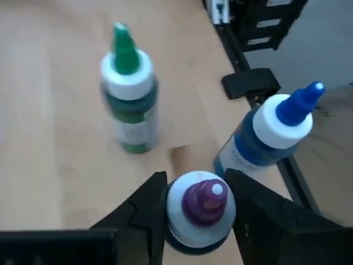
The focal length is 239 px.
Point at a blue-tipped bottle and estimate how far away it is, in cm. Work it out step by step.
Pixel: (270, 136)
Opposite edges: (255, 108), (288, 155)
Size in pixels = √((288 − 255)² + (155 − 108)²) = 57 px
Actual size ≈ 3.1 cm
Distance = focal length × actual size / size in pixels = 239 × 3.1 / 57 = 13.0 cm
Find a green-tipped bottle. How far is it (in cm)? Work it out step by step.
Pixel: (128, 87)
Opposite edges: (101, 89), (157, 86)
Size in pixels = √((157 − 101)² + (89 − 86)²) = 56 px
Actual size ≈ 3.1 cm
Distance = focal length × actual size / size in pixels = 239 × 3.1 / 56 = 13.2 cm
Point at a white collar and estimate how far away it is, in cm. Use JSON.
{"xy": [178, 220], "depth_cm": 8.0}
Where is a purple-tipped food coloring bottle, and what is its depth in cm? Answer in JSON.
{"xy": [201, 210], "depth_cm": 7.5}
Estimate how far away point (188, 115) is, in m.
0.224
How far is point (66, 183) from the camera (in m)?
0.190
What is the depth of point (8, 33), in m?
0.251
